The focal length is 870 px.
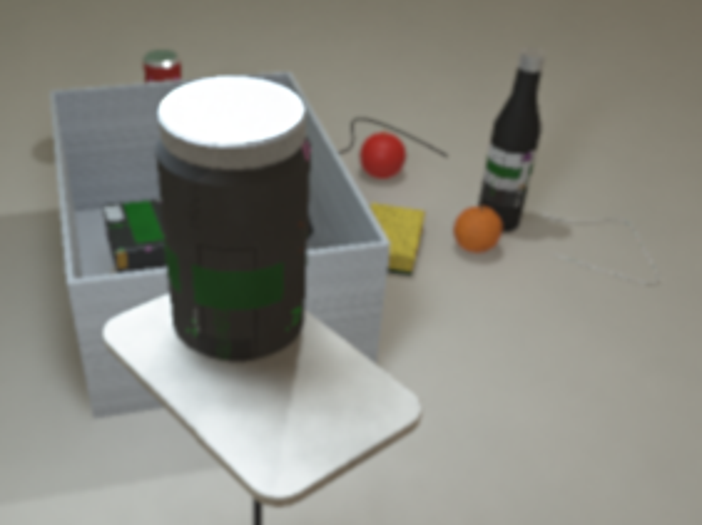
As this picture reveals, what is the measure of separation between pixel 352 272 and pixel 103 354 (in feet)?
0.824

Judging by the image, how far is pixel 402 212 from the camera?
115.2 cm

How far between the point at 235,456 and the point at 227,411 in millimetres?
32

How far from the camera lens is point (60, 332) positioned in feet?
3.144

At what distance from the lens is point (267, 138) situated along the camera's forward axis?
1.313 feet

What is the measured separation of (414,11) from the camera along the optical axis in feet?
6.033

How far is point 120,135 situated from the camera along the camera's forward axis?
111.8 centimetres

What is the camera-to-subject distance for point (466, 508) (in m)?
0.790

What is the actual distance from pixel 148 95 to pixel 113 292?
0.403 meters

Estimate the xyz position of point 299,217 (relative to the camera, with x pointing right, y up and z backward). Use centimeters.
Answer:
(-2.6, 2.2, -43.7)

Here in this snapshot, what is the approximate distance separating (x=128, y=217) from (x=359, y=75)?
30.54 inches

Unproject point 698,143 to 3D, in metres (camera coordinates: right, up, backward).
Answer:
(0.541, 0.182, -1.428)

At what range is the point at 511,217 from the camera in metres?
1.170

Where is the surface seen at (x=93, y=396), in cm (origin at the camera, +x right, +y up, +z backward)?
(-25.5, -13.2, -83.5)

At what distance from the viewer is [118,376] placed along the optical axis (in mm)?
830

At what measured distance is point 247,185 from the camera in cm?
40.4
